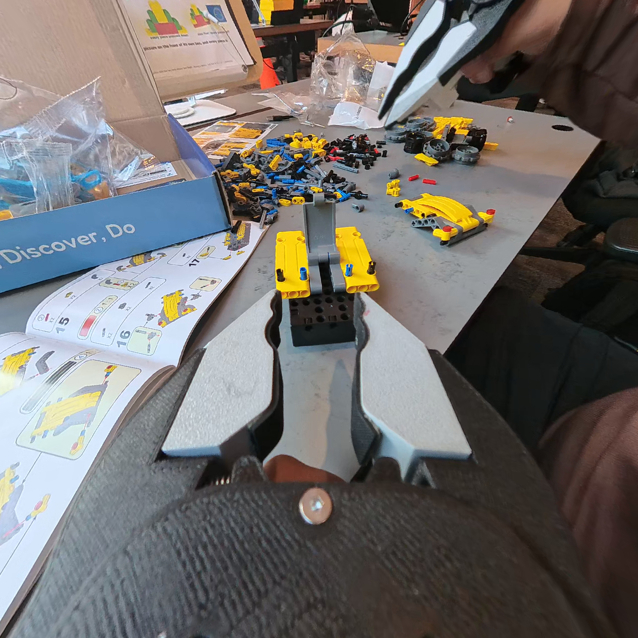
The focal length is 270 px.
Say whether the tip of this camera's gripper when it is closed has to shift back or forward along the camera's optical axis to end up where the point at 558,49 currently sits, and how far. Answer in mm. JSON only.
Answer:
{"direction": "forward", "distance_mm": 101}

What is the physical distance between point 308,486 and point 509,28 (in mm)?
395

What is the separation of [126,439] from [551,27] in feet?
1.395

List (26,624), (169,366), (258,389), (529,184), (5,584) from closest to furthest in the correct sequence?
(26,624) → (258,389) → (5,584) → (169,366) → (529,184)

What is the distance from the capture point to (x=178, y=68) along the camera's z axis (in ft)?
1.455

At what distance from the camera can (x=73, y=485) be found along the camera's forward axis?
0.410 feet

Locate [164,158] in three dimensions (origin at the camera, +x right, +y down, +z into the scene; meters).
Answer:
(-0.227, -0.236, 0.393)

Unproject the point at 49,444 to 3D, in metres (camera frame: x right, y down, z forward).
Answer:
(-0.136, 0.063, 0.135)

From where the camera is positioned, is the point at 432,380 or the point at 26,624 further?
the point at 432,380

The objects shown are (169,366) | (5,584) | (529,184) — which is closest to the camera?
(5,584)

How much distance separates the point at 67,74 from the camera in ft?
1.073

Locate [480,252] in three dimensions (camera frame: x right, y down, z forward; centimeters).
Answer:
(15.6, -6.4, 25.9)

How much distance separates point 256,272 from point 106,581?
22.0 cm

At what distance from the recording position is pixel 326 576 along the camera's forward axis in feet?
0.137

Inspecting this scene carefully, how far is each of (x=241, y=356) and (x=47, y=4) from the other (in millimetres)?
524

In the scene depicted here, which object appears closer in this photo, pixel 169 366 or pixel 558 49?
pixel 169 366

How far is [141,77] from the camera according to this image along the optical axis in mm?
353

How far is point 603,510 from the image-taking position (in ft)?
0.486

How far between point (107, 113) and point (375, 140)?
0.391m

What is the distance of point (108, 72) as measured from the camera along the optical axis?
0.340m

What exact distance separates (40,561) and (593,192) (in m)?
1.230

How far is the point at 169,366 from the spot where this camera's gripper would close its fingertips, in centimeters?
10.9

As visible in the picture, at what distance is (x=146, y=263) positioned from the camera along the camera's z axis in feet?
0.813

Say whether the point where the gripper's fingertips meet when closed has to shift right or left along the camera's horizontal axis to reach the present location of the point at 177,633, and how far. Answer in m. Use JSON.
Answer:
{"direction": "left", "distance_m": 0.019}

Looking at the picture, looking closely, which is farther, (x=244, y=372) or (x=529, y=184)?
(x=529, y=184)

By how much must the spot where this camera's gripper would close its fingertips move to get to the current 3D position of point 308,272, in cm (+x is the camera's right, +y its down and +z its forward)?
(-0.7, -1.8, 4.0)

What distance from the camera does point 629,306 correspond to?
0.597 meters
